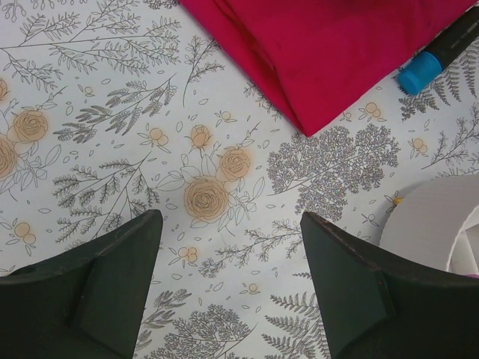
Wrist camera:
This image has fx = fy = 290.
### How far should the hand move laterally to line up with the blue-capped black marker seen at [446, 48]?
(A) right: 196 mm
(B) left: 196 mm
(A) right: 196 mm

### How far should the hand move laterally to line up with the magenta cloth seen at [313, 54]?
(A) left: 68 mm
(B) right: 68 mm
(B) right: 68 mm

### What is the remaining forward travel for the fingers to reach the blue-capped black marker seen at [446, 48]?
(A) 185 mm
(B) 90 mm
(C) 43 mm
(A) 185 mm

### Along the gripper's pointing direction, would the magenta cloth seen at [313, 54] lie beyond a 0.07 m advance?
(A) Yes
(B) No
(A) Yes

